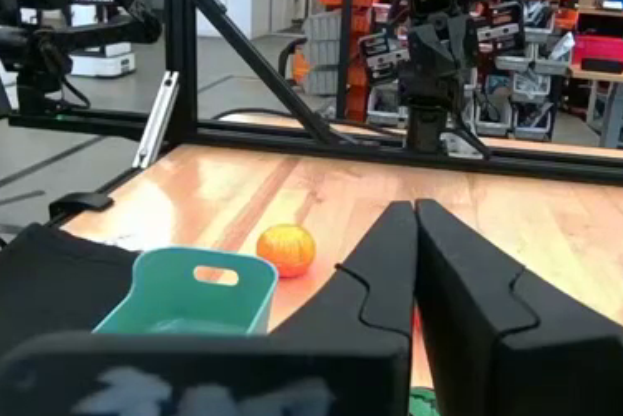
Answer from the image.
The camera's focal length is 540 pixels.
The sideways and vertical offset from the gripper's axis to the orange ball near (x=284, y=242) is 7.5 centimeters left and 19.8 centimeters down.
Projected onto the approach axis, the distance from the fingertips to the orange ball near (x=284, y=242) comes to 30.5 centimeters.
